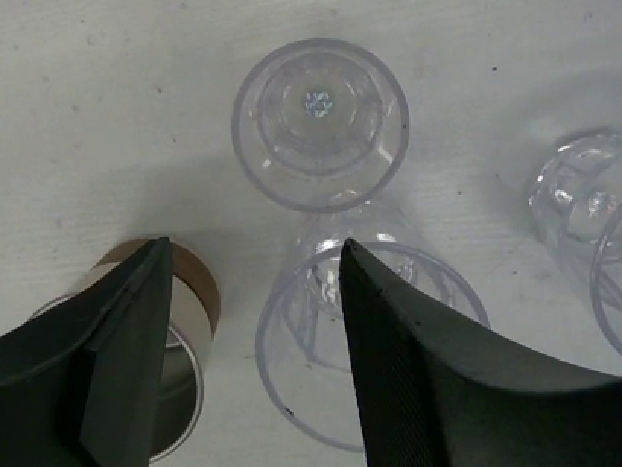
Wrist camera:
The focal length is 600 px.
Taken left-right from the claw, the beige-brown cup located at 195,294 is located 2.6 centimeters to the left.
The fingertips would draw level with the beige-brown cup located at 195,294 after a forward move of 4.4 centimeters.
